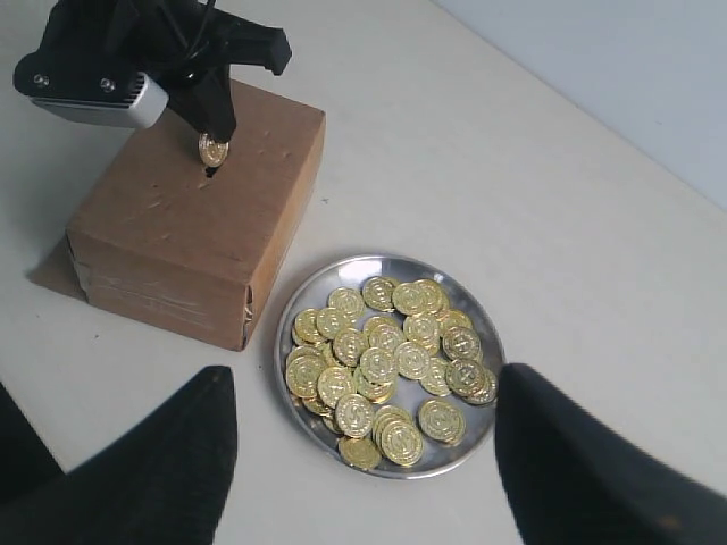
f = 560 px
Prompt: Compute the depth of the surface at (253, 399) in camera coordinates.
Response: 45.3 centimetres

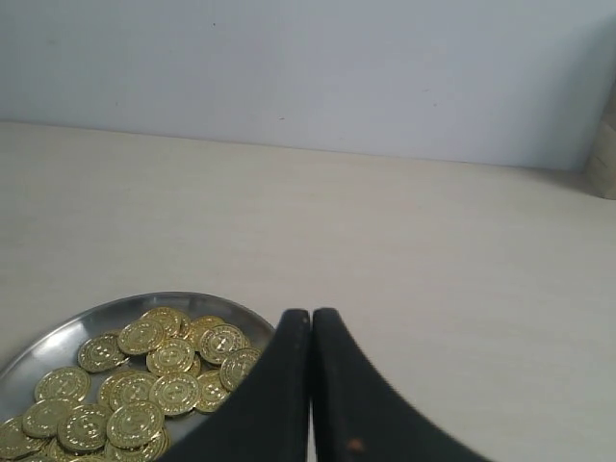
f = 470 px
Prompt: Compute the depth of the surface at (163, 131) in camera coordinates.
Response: 68.0 centimetres

